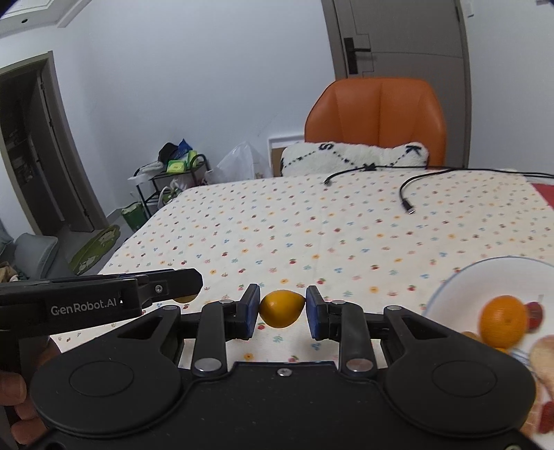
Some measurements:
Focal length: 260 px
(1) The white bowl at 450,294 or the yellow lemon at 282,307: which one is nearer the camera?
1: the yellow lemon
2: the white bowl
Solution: 1
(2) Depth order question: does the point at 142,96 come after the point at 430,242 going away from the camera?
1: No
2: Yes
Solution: 2
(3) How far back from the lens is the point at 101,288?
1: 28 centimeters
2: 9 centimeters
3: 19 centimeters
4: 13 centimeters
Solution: 2
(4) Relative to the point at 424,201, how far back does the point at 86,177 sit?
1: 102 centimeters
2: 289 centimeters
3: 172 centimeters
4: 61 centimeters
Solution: 3
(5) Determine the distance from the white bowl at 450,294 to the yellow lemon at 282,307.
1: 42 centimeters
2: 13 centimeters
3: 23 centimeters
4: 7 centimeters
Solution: 2
